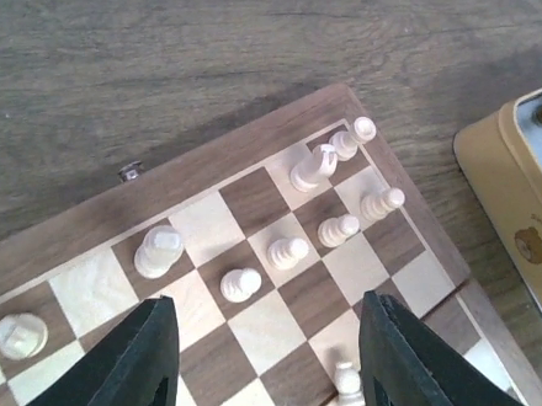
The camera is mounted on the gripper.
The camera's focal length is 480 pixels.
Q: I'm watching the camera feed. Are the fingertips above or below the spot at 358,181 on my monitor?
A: below
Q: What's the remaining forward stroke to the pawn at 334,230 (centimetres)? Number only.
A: 14.3
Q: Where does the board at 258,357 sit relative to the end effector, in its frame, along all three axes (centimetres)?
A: 0.5 to the left, 11.9 down, 9.8 forward
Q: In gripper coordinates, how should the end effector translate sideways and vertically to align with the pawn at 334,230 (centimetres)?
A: 3.5 to the right, 7.5 down
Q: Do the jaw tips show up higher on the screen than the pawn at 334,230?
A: no
